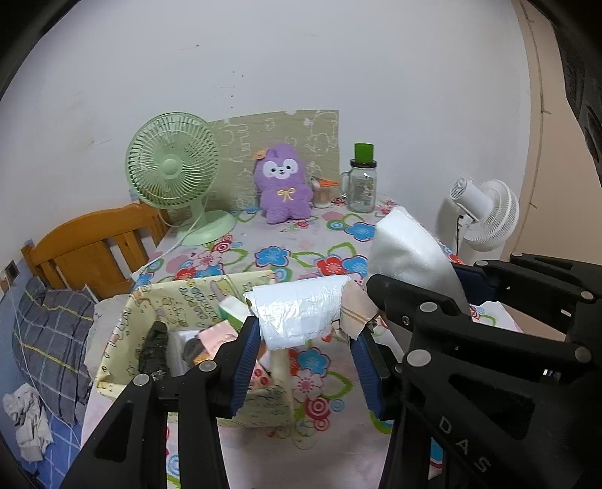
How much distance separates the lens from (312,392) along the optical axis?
0.783 feet

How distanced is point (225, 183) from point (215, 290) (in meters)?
0.478

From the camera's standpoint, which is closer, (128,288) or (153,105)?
(153,105)

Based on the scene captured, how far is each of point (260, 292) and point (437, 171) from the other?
0.881 metres

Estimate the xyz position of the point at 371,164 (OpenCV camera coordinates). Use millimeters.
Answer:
(174, -252, 537)

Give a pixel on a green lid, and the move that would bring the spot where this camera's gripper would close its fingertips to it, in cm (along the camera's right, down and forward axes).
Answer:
(364,153), offset (15.5, -31.4, 39.9)

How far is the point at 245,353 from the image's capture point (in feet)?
0.286

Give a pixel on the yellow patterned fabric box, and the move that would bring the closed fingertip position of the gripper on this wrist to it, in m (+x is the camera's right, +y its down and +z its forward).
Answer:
[177, 305], offset (-0.167, 0.022, 0.142)

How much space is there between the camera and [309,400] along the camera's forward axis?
230 mm

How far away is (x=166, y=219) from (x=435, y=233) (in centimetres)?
104.2

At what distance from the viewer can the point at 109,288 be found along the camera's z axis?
70.7 centimetres

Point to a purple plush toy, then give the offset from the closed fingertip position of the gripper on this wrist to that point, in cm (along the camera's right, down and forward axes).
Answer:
(286, 188), offset (-4.2, -22.1, 42.9)

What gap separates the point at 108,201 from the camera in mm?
559

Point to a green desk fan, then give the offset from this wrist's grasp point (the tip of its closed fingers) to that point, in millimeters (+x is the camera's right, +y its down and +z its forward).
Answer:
[173, 169], offset (-257, -219, 250)

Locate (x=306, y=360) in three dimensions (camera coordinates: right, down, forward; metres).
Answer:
(0.005, 0.123, 0.275)

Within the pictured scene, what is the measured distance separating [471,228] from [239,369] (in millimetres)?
899

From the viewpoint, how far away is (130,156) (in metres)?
0.341

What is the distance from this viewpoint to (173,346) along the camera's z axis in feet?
0.818

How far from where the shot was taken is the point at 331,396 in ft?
0.763

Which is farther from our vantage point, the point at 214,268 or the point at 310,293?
the point at 214,268

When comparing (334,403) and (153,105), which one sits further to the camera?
(153,105)
